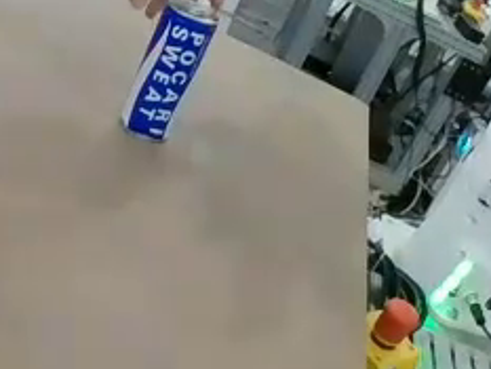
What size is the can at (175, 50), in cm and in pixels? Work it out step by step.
True size ≈ 13.9 cm
Endpoints: (140, 135), (196, 3)
Size in the image = sqrt((196 - 140)^2 + (135 - 3)^2) = 143 px
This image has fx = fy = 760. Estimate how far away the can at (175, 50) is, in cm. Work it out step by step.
Depth = focal length * true size / size in the image = 760 * 13.9 / 143 = 73.9 cm
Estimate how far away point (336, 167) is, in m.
0.85
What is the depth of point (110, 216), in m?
0.61
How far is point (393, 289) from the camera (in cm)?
91.7
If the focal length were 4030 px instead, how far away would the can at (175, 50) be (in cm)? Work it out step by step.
Depth = focal length * true size / size in the image = 4030 * 13.9 / 143 = 391.7 cm
